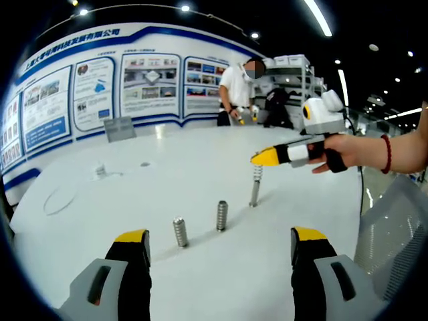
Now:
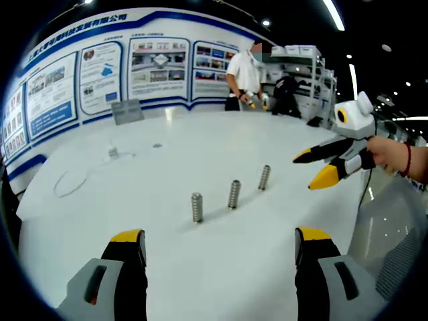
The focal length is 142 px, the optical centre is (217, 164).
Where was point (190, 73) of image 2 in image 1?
[181, 89]
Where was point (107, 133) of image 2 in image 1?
[98, 151]
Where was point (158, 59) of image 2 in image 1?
[149, 75]
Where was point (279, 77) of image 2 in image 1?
[269, 89]
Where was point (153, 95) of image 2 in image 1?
[145, 113]
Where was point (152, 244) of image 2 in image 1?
hidden
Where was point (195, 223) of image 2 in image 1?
[181, 248]
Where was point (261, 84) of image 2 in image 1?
[251, 99]
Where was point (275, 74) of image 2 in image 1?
[265, 87]
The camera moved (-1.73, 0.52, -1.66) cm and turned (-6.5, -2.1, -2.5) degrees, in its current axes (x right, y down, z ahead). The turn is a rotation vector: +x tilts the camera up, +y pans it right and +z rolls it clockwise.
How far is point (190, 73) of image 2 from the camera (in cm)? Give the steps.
In image 1: (181, 89)
Lens distortion: too large to triangulate
Estimated depth ≈ 193.5 cm
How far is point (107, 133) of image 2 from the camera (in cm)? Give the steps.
In image 1: (98, 151)
Lens distortion: too large to triangulate
Estimated depth ≈ 64.8 cm
